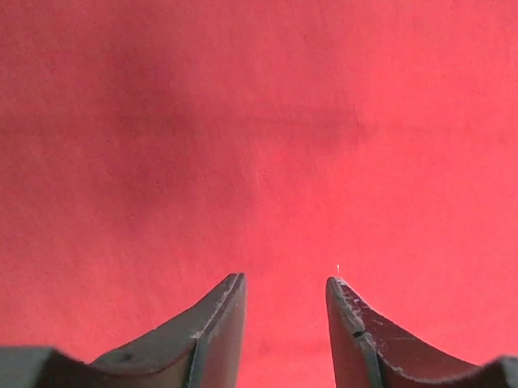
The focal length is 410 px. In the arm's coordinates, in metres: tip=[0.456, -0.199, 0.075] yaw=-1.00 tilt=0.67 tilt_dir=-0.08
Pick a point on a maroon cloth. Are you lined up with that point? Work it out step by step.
Maroon cloth: at (289, 125)
Going straight down, the gripper lands at: (236, 236)
Gap right in the picture: about 0.027 m
Gap up in the picture: about 0.052 m
Picture right, in the arm's axes = (cos(yaw), sin(yaw)) = (cos(-1.00), sin(-1.00)) = (0.540, -0.841)
Picture up, in the arm's axes = (-sin(yaw), cos(yaw)) = (0.841, 0.540)
Move = gap right * picture right + gap up * picture up = 0.027 * (0.540, -0.841) + 0.052 * (0.841, 0.540) = (0.058, 0.005) m
New position = tip + move = (0.456, -0.199) + (0.058, 0.005) = (0.514, -0.194) m
Distance to move = sqrt(0.058^2 + 0.005^2) = 0.058 m
Lined up (within 0.02 m)? 0.058 >= 0.02, so no
